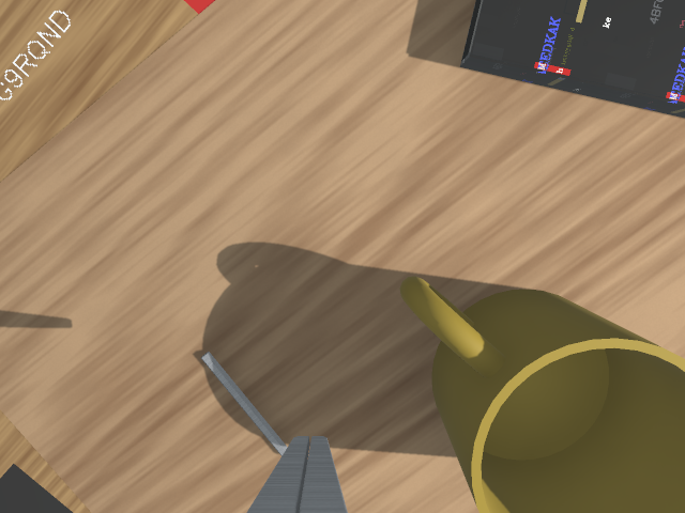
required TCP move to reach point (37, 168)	13 centimeters to the left, then 8 centimeters up, then 9 centimeters forward
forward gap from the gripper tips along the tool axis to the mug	8 centimeters
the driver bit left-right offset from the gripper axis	4 centimeters to the left
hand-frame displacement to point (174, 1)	6 centimeters to the left, then 15 centimeters up, then 10 centimeters forward
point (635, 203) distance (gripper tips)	17 centimeters
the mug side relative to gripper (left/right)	right
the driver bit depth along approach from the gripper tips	8 centimeters
